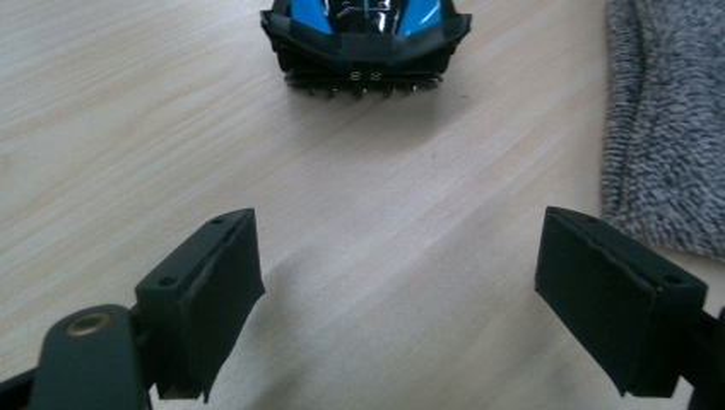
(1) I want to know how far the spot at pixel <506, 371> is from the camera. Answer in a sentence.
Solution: Looking through the camera, the spot at pixel <506, 371> is about 106 mm away.
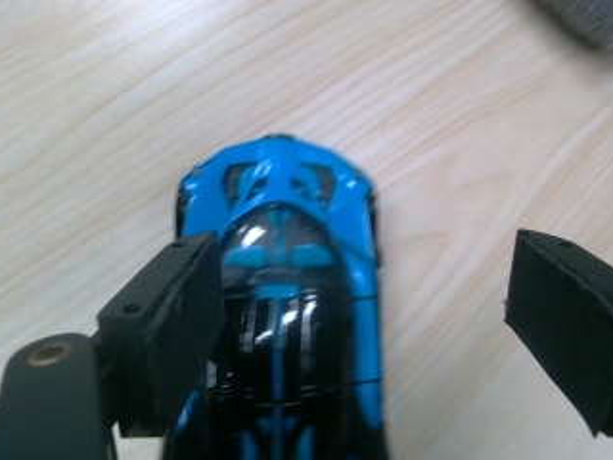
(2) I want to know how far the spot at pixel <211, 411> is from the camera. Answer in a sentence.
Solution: Looking through the camera, the spot at pixel <211, 411> is about 103 mm away.
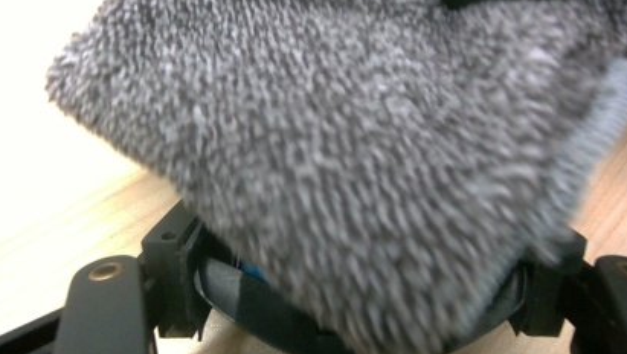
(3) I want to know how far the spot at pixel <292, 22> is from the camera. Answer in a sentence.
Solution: Looking through the camera, the spot at pixel <292, 22> is about 76 mm away.
